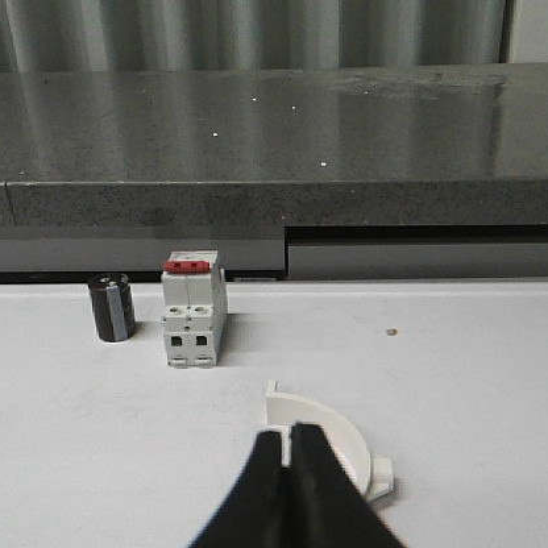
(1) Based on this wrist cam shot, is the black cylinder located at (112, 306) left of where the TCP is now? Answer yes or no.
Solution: Yes
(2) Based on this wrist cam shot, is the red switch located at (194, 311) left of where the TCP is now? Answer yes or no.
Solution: Yes
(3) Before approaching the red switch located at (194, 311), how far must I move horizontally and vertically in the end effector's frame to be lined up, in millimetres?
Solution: Left: 70 millimetres, down: 93 millimetres
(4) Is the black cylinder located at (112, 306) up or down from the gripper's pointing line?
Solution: Down
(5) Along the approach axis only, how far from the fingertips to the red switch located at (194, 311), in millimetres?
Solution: About 319 millimetres
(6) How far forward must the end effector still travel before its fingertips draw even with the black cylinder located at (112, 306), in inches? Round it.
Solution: About 14 inches
